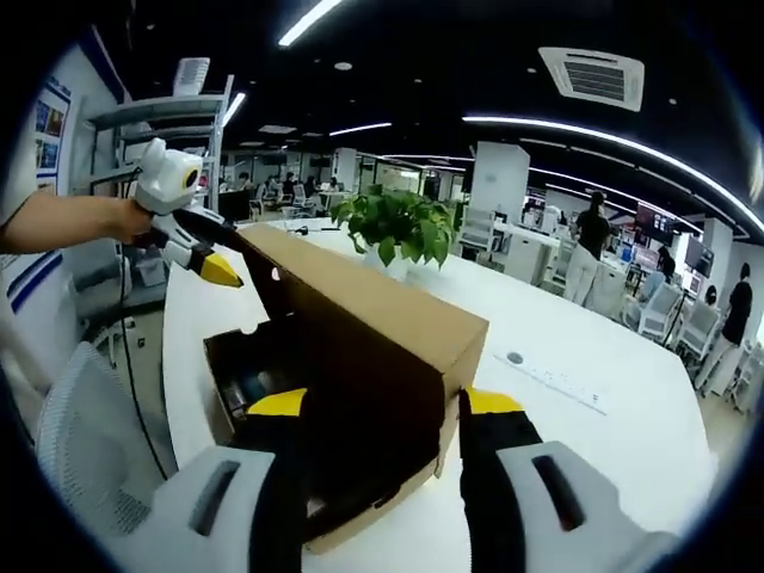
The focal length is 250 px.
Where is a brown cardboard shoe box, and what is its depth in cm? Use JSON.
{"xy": [239, 382], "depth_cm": 29.3}
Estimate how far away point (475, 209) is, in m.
3.169
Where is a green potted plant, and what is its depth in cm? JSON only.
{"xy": [400, 227], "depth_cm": 66.6}
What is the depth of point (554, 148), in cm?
393.2
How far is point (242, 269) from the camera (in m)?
0.759
